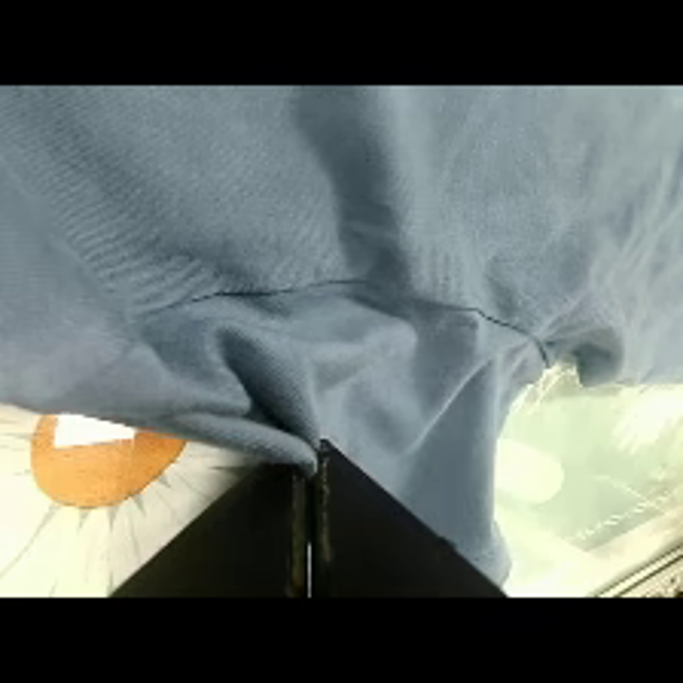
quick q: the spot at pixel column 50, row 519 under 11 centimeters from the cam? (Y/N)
N

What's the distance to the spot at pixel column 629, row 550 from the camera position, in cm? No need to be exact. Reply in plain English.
The spot at pixel column 629, row 550 is at a depth of 47 centimeters.

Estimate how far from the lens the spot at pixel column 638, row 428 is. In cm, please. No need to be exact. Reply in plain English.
The distance between the lens and the spot at pixel column 638, row 428 is 38 centimeters.

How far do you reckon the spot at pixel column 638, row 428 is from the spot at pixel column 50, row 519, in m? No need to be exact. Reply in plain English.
The straight-line distance between the spot at pixel column 638, row 428 and the spot at pixel column 50, row 519 is 0.31 meters.

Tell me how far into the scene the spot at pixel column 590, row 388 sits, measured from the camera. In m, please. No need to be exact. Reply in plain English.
The distance from the camera to the spot at pixel column 590, row 388 is 0.32 meters.

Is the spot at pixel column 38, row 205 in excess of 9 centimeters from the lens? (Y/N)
Y

